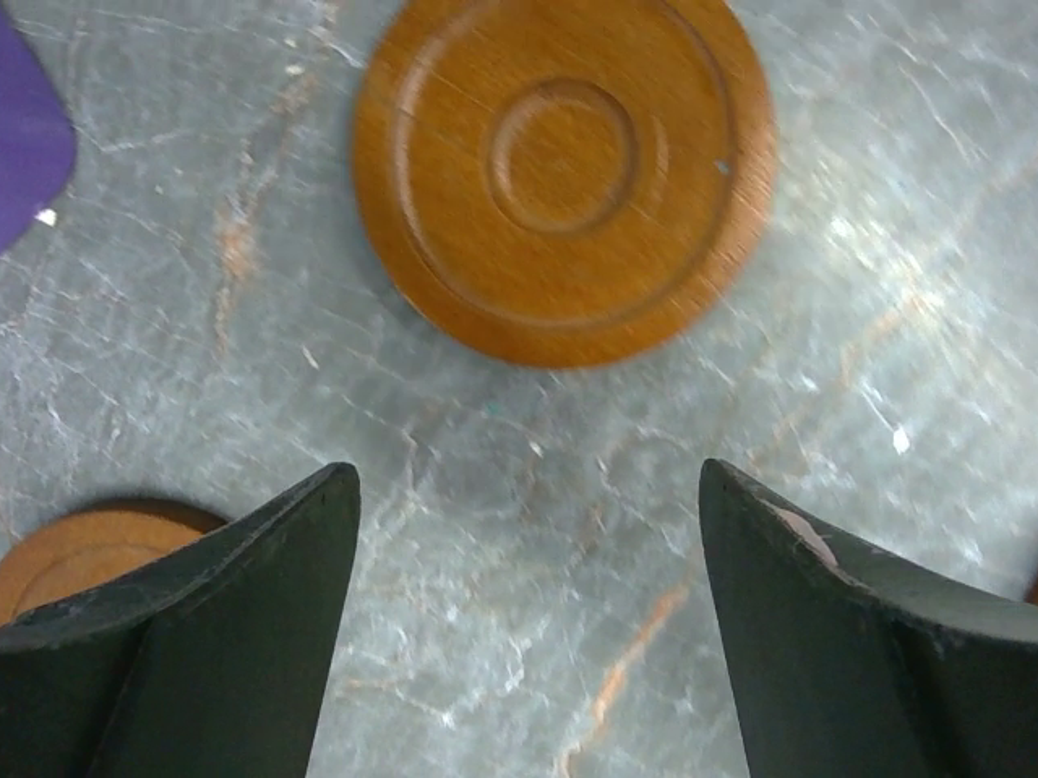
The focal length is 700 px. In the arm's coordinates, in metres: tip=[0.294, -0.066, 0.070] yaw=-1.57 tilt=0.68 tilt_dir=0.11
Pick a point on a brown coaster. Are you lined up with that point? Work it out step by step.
Brown coaster: at (565, 162)
Going straight down, the gripper lands at: (544, 413)
Gap right in the picture ≈ 0.006 m
Gap up in the picture ≈ 0.070 m
Picture right, in the arm's axes = (cos(yaw), sin(yaw)) = (cos(-1.57), sin(-1.57)) = (0.001, -1.000)
Picture up, in the arm's axes = (-sin(yaw), cos(yaw)) = (1.000, 0.001)
Move = gap right × picture right + gap up × picture up = 0.006 × (0.001, -1.000) + 0.070 × (1.000, 0.001) = (0.070, -0.006) m
New position = tip + move = (0.294, -0.066) + (0.070, -0.006) = (0.364, -0.072) m
Distance to move = √(0.070² + (-0.006)²) = 0.070 m
Lined up (within 0.02 m)? 0.070 ≥ 0.02, so no
